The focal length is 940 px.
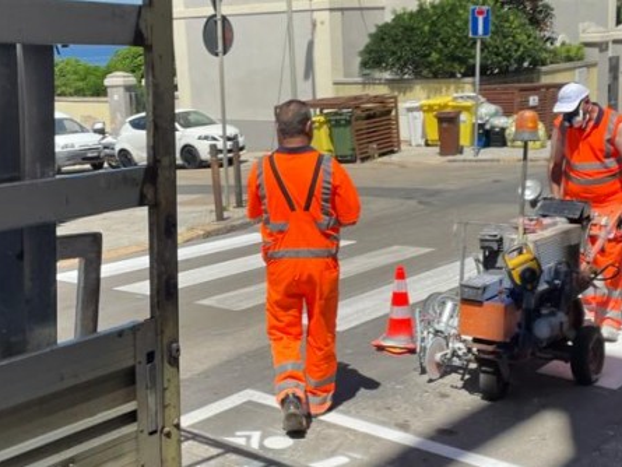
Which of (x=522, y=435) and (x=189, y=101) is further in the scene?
(x=189, y=101)

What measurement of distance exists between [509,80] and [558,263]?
65.2 ft

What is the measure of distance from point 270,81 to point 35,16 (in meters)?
25.5

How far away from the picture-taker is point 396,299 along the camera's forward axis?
21.4 ft

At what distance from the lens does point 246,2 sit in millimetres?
27512

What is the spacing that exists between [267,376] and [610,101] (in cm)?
2183

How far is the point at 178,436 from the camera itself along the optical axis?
2.54m

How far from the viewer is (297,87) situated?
86.8 ft

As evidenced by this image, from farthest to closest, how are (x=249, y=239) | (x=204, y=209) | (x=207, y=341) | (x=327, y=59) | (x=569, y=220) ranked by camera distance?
(x=327, y=59) → (x=204, y=209) → (x=249, y=239) → (x=207, y=341) → (x=569, y=220)

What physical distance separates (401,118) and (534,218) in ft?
61.3

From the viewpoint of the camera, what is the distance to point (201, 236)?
1215cm

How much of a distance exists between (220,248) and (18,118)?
924 cm

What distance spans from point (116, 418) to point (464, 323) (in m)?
3.25

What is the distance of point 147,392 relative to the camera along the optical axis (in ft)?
7.95

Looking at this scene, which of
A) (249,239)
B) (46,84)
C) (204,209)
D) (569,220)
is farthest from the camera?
(204,209)

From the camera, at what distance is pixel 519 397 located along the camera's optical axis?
5.67 metres

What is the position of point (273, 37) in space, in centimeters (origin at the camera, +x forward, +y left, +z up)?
(2698, 109, 566)

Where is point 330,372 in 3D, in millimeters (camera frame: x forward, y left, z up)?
(5371, -112, -798)

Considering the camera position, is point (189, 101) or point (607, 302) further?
point (189, 101)

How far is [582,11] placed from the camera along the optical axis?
32.7 metres

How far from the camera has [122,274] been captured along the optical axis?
9.76m

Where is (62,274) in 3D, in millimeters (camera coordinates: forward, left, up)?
(2877, 765, -127)

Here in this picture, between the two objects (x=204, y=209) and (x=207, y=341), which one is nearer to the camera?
(x=207, y=341)
